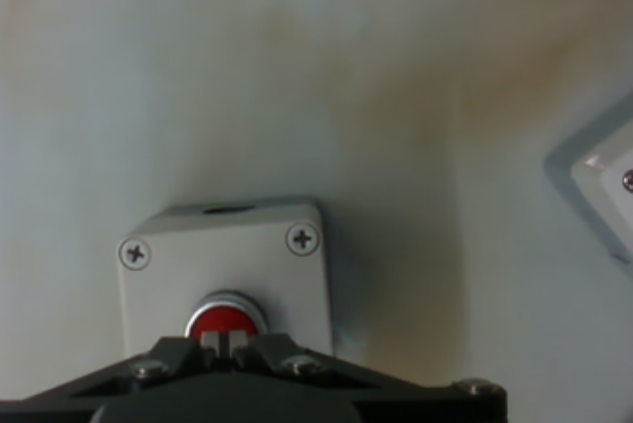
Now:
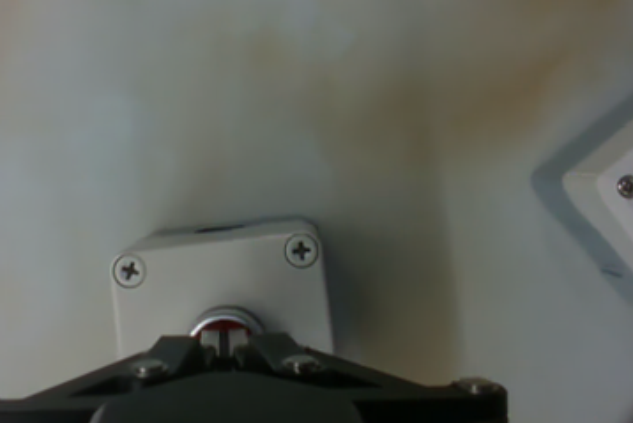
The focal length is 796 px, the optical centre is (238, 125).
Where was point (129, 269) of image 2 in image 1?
[135, 252]
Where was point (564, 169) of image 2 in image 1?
[575, 156]
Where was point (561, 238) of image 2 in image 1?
[571, 223]
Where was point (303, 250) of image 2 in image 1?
[304, 238]
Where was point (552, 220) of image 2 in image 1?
[563, 205]
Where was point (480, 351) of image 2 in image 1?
[485, 333]
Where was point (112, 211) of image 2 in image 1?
[125, 188]
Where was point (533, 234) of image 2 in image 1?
[542, 219]
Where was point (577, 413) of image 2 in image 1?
[581, 396]
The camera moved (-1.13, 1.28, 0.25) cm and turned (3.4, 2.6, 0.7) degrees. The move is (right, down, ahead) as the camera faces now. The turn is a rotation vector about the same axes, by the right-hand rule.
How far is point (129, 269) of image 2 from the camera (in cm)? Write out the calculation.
Same point in image 1: (135, 252)
Lens distortion: small
Corrected for the turn = (135, 252) rotated by (-3.4, -2.6, -0.7) degrees = (99, 304)
Disparity in y = 304 - 269 = 35 px
Pixels from centre = 304 - 125 = 179 px
Depth = (focal length * move down - pixels from centre * move ahead) / disparity = (796 * 1.28 - 179 * 0.25) / 35 = (1018.88 - 44.75) / 35 = 974.13 / 35 = 27.8 cm
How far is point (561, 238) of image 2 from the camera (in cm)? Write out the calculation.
Same point in image 1: (571, 223)
Lens distortion: small
Corrected for the turn = (571, 223) rotated by (-3.4, -2.6, -0.7) degrees = (533, 265)
Disparity in x = 533 - 561 = -28 px
Pixels from centre = 533 - 238 = 295 px
Depth = (focal length * move right - pixels from centre * move ahead) / disparity = (796 * (-1.13) - 295 * 0.25) / (-28) = (-899.48 - 73.75) / (-28) = -973.23 / (-28) = 34.8 cm
